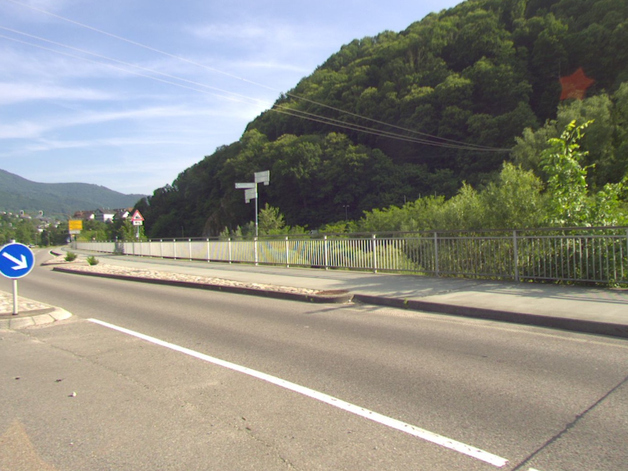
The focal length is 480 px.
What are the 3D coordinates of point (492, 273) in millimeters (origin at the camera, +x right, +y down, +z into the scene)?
(4388, 912, 11482)

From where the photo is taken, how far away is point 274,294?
37.9ft

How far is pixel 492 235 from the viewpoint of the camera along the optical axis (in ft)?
36.3

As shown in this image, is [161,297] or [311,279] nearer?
[161,297]

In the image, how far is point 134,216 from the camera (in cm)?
3613

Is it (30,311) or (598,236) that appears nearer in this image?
(30,311)

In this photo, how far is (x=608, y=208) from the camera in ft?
34.2

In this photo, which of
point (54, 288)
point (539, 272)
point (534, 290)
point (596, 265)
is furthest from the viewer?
point (54, 288)

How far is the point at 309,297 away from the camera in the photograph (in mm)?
10624

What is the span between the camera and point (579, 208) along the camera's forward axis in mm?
9966

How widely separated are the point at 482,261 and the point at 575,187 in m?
2.69

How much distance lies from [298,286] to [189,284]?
4331 mm

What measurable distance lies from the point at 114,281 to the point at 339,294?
34.0 feet

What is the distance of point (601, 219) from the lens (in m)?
9.74

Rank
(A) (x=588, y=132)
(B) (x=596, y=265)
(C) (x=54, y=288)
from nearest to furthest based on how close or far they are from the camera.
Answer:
(B) (x=596, y=265)
(C) (x=54, y=288)
(A) (x=588, y=132)

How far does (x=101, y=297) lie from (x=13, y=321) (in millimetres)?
3776

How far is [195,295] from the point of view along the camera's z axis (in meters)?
12.2

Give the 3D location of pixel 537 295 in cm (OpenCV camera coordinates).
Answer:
(389, 102, 803)

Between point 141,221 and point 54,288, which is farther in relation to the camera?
point 141,221

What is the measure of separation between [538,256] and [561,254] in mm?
742

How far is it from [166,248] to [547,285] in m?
24.0

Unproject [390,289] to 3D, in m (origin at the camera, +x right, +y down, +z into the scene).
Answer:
(1.66, 1.13, 10.21)

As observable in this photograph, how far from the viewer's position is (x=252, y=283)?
13.0 meters
